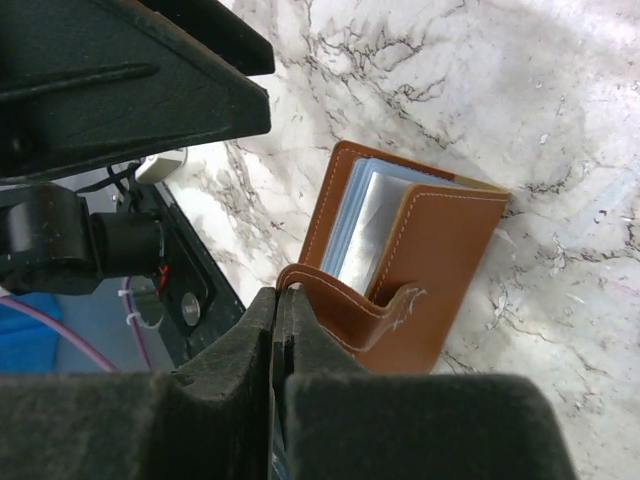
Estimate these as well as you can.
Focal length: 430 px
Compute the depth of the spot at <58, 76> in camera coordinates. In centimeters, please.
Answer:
11.6
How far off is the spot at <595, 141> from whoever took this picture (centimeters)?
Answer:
18.0
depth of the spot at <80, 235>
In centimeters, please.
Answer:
34.1
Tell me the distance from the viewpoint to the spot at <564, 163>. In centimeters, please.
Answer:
18.8
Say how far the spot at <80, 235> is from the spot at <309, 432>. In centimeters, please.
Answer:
36.5
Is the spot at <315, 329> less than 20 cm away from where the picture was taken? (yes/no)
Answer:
yes
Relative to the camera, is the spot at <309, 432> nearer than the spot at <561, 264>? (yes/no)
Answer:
yes
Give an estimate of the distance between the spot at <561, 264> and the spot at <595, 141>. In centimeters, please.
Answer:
5.2
